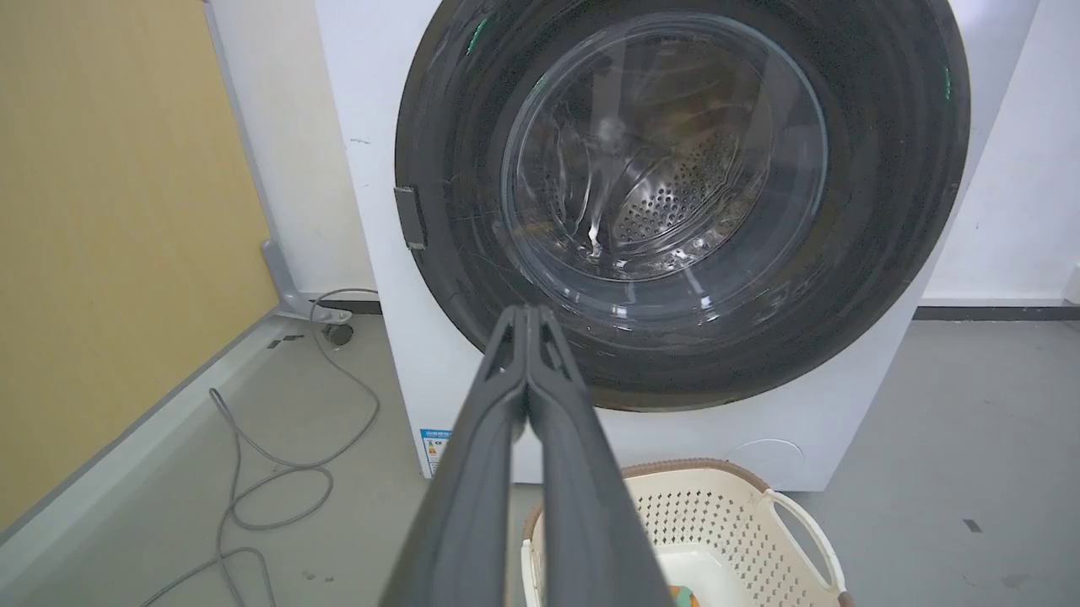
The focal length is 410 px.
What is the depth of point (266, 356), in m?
1.013
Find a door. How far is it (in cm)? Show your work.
Position in the image: (877, 194)
Endpoints: (398, 206), (952, 206)
Size in the image = 952 - 398 = 554 px
Real size: about 48.9 cm
Depth = focal length * real size / size in the image = 410 * 48.9 / 554 = 36.2 cm
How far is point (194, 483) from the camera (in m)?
0.694
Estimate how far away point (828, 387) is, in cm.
49.9
